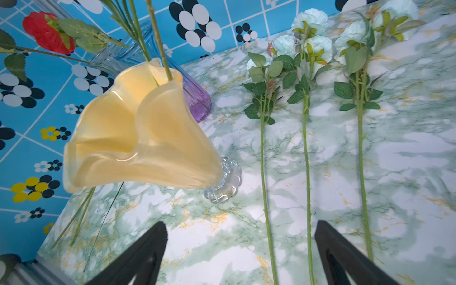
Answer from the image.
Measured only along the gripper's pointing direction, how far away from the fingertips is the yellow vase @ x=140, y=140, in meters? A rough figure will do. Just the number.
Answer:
0.05
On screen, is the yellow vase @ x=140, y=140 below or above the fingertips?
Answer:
above
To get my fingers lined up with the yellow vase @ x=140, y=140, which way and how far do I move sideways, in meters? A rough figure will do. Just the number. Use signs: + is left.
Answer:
0.08
